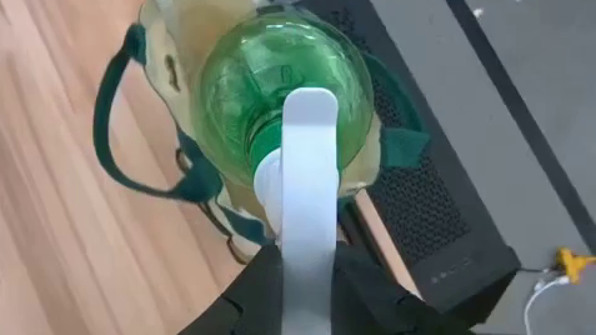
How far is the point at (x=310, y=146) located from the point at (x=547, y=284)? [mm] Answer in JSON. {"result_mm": 1589}
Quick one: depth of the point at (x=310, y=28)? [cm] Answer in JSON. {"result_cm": 17.9}
